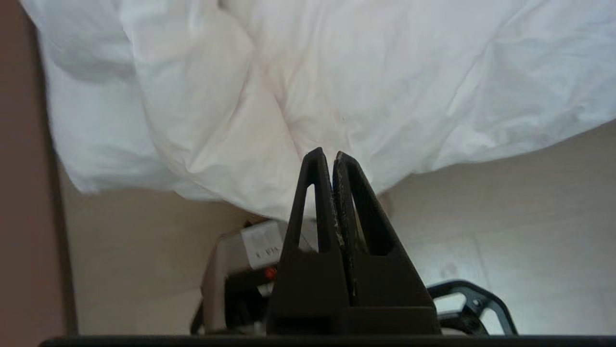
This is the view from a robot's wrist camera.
<question>Depth of the spot at pixel x=501, y=23 from the viewer? Tell me briefly.</question>
<answer>Estimated at 0.348 m.</answer>
<question>For the spot at pixel x=40, y=132 and the spot at pixel x=262, y=193, how much farther from the camera is the first? Tell me briefly.</question>
<answer>Roughly 0.797 m farther from the camera.</answer>
<question>Estimate the distance between the camera and the spot at pixel x=312, y=128. Tell me briefly.</question>
<answer>Somewhere near 0.413 m.</answer>
<question>What's the range from the camera to the spot at pixel x=36, y=295? Tell me briefly.</question>
<answer>Approximately 1.065 m.</answer>
